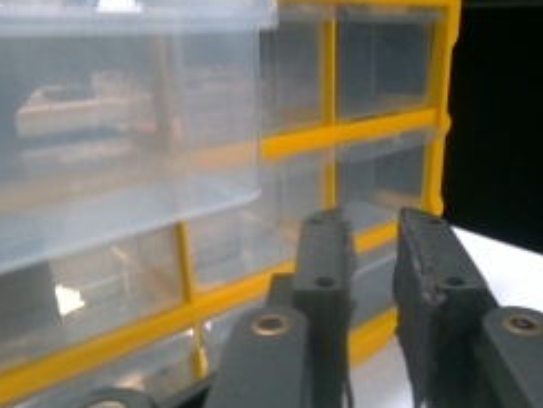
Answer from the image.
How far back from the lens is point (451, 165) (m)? I'd say 1.342m.
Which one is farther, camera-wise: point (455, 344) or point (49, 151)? The more distant is point (49, 151).
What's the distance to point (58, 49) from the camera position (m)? Its depth is about 0.144m.
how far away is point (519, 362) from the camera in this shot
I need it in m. Its depth is about 0.060m.
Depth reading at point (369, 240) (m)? It's about 0.394m away.
